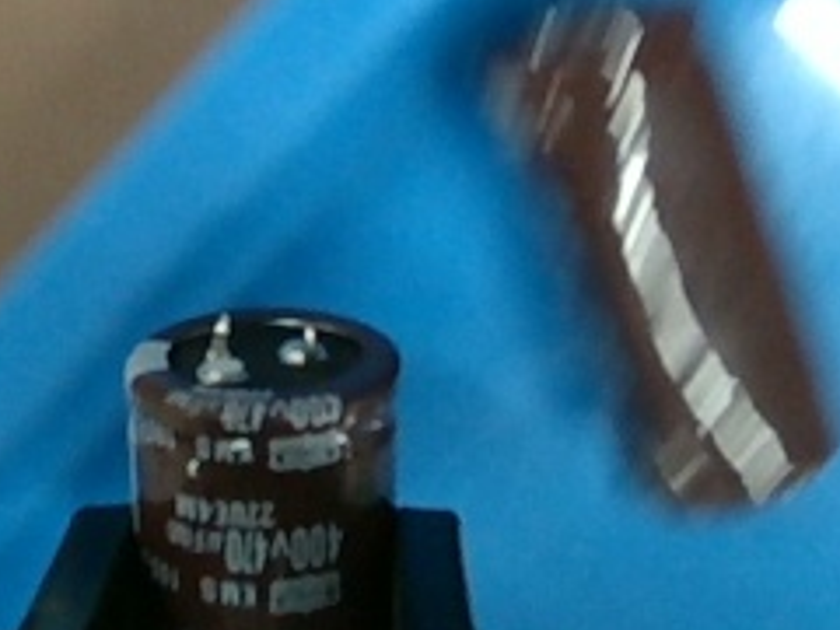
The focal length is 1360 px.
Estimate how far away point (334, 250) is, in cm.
18.6
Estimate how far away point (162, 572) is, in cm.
14.6
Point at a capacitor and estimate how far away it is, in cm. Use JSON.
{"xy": [260, 407], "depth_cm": 13.7}
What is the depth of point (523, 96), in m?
0.159
